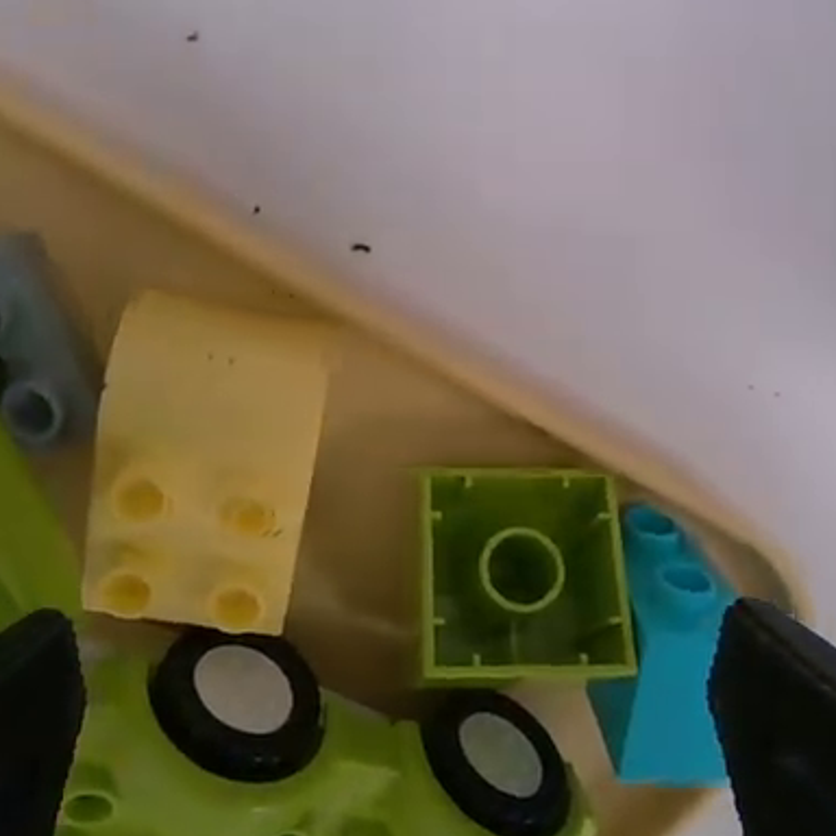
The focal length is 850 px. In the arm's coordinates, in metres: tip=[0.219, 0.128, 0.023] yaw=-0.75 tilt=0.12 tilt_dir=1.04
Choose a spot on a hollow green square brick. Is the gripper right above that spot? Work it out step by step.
Hollow green square brick: pixel (523, 578)
Spot straight below the gripper: (406, 441)
Offset right in the image: about 0.020 m
Offset up in the image: about -0.018 m
Image right, in the arm's axes = (cos(yaw), sin(yaw)) = (cos(-0.75), sin(-0.75)) = (0.732, -0.682)
Image up, in the arm's axes = (-sin(yaw), cos(yaw)) = (0.682, 0.732)
Move = offset right * image right + offset up * image up = 0.020 * (0.732, -0.682) + (-0.018) * (0.682, 0.732) = (0.002, -0.027) m
Goal = tip + move = (0.219, 0.128) + (0.002, -0.027) = (0.221, 0.101) m
Distance to move = sqrt(0.002^2 + (-0.027)^2) = 0.027 m
Lined up (within 0.02 m)? 0.027 >= 0.02, so no
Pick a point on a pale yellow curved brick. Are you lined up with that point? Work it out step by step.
Pale yellow curved brick: pixel (207, 458)
Spot straight below the gripper: (406, 441)
Offset right in the image: about -0.028 m
Offset up in the image: about 0.008 m
Image right, in the arm's axes = (cos(yaw), sin(yaw)) = (cos(-0.75), sin(-0.75)) = (0.732, -0.682)
Image up, in the arm's axes = (-sin(yaw), cos(yaw)) = (0.682, 0.732)
Move = offset right * image right + offset up * image up = -0.028 * (0.732, -0.682) + 0.008 * (0.682, 0.732) = (-0.015, 0.025) m
Goal = tip + move = (0.219, 0.128) + (-0.015, 0.025) = (0.204, 0.153) m
Distance to move = sqrt((-0.015)^2 + 0.025^2) = 0.029 m
Lined up (within 0.02 m)? 0.029 >= 0.02, so no
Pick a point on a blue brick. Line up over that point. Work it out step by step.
Blue brick: pixel (678, 652)
Spot straight below the gripper: (406, 441)
Offset right in the image: about 0.042 m
Offset up in the image: about -0.021 m
Image right, in the arm's axes = (cos(yaw), sin(yaw)) = (cos(-0.75), sin(-0.75)) = (0.732, -0.682)
Image up, in the arm's axes = (-sin(yaw), cos(yaw)) = (0.682, 0.732)
Move = offset right * image right + offset up * image up = 0.042 * (0.732, -0.682) + (-0.021) * (0.682, 0.732) = (0.016, -0.044) m
Goal = tip + move = (0.219, 0.128) + (0.016, -0.044) = (0.235, 0.084) m
Distance to move = sqrt(0.016^2 + (-0.044)^2) = 0.047 m
Lined up already (within 0.02 m)? 0.047 >= 0.02, so no
